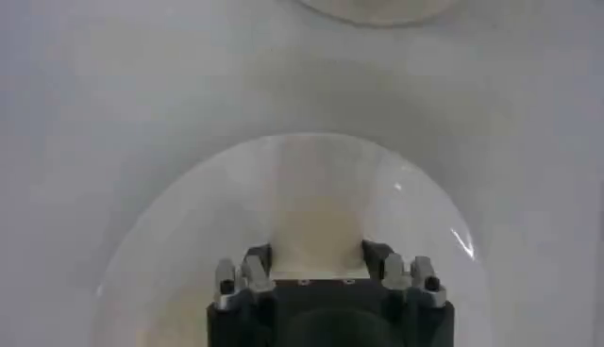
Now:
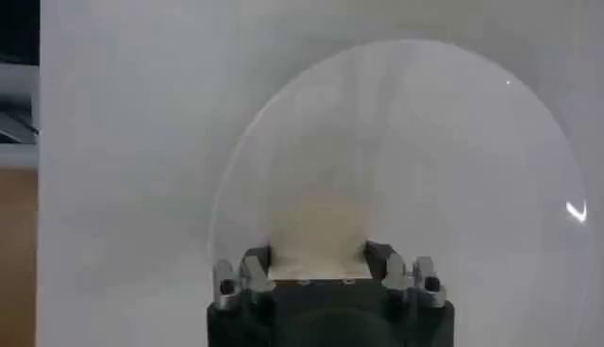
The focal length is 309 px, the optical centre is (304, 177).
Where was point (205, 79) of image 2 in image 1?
[115, 151]
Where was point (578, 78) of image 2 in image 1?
[493, 171]
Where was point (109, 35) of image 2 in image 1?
[16, 99]
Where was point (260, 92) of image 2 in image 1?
[171, 168]
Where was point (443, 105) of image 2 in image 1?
[355, 193]
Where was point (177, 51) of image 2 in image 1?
[89, 121]
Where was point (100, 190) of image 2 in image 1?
out of view
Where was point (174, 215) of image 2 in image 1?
[65, 288]
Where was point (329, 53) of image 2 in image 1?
[247, 132]
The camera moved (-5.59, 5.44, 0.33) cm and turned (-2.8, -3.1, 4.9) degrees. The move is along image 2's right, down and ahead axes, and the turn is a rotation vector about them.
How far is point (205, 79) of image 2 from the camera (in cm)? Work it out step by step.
In image 1: (115, 151)
Lens distortion: small
With the camera's turn undone = (115, 151) rotated by (2.8, 3.1, -4.9) degrees = (134, 152)
Parallax in y = 152 - 79 = 73 px
Pixels from centre = 152 - 177 = -25 px
Depth = (focal length * move down - pixels from centre * move ahead) / parallax = (309 * 5.44 - (-25) * 0.33) / 73 = (1680.96 - (-8.25)) / 73 = 1689.21 / 73 = 23.1 cm
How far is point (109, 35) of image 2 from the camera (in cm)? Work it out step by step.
In image 1: (16, 99)
Lens distortion: small
With the camera's turn undone = (16, 99) rotated by (2.8, 3.1, -4.9) degrees = (37, 110)
Parallax in y = 110 - 35 = 75 px
Pixels from centre = 110 - 177 = -67 px
Depth = (focal length * move down - pixels from centre * move ahead) / parallax = (309 * 5.44 - (-67) * 0.33) / 75 = (1680.96 - (-22.11)) / 75 = 1703.07 / 75 = 22.7 cm
